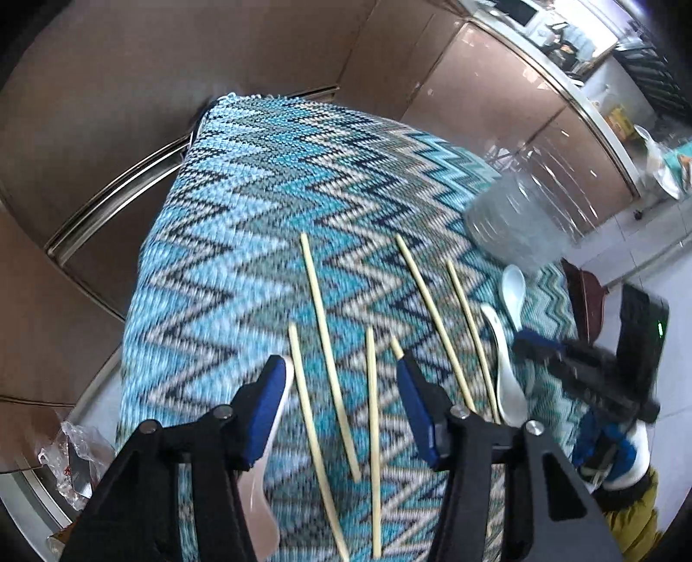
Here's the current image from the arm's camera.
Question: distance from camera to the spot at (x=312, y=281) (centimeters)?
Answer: 19.9

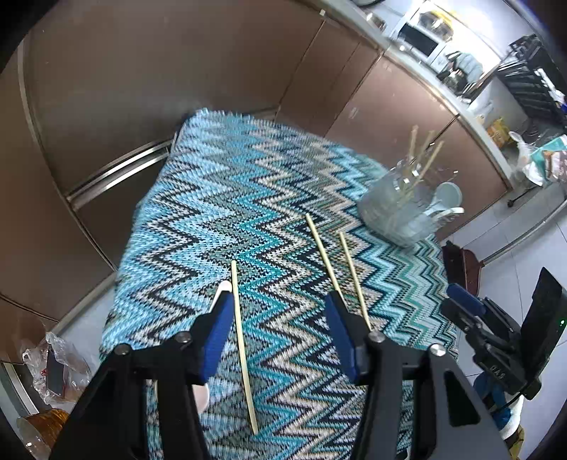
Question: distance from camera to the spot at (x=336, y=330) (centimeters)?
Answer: 9.4

